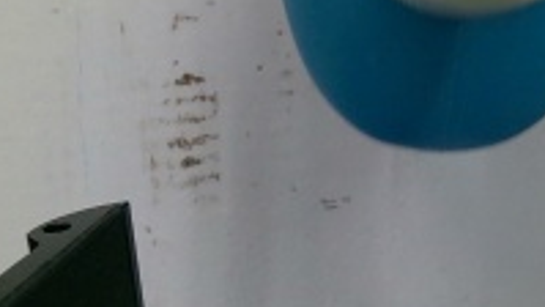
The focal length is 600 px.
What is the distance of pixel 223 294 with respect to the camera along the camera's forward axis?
33.4 cm

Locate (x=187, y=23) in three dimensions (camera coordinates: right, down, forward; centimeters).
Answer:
(-4.5, -7.1, 34.7)

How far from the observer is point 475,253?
1.010 ft

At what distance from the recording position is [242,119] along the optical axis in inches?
13.29

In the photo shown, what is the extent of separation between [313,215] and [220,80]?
90 mm

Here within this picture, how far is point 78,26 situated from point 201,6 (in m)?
0.07

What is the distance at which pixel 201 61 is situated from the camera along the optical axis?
34.4 centimetres

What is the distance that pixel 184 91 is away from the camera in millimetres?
345

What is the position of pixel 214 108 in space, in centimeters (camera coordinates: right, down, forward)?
(-3.0, -2.4, 34.1)

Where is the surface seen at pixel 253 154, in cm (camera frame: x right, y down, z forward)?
(-0.9, 0.1, 33.5)

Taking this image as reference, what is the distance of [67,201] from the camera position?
0.36m

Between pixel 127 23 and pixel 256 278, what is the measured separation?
0.16m

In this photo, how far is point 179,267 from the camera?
1.117 feet

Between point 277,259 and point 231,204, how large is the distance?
1.57 inches

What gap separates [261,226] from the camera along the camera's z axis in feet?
1.09

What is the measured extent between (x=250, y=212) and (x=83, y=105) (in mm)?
111

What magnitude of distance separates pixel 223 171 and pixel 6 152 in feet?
0.41

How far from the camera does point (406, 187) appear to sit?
31.7 centimetres
